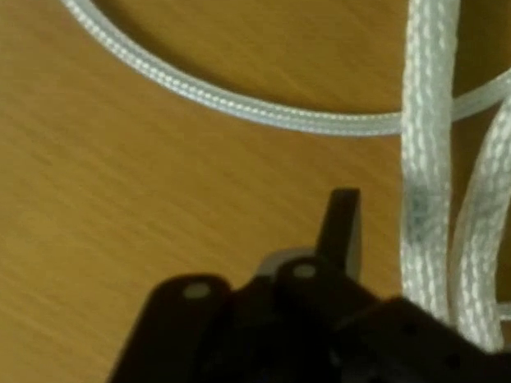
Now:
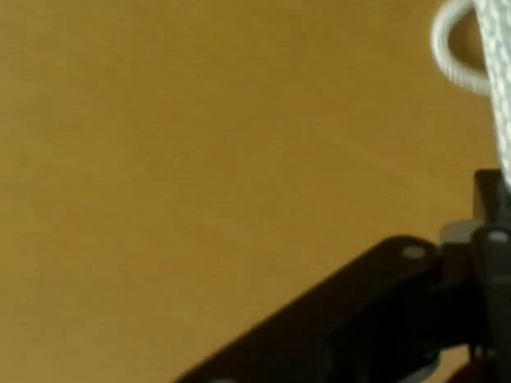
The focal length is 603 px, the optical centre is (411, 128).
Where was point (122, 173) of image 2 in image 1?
out of view
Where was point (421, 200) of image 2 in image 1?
out of view
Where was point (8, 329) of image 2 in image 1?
out of view
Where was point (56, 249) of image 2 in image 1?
out of view
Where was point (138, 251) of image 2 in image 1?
out of view
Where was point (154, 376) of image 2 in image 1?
out of view
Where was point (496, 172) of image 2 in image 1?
on the gripper
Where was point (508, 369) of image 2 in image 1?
on the gripper
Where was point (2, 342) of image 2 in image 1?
out of view
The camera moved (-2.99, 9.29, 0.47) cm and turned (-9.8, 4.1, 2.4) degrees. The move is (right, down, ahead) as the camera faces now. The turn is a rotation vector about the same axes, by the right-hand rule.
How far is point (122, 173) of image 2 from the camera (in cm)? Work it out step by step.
Same point in image 1: out of view, so can't triangulate
Depth ≈ 22.9 cm
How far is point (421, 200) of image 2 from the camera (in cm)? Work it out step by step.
Same point in image 1: out of view, so can't triangulate
Depth ≈ 24.1 cm
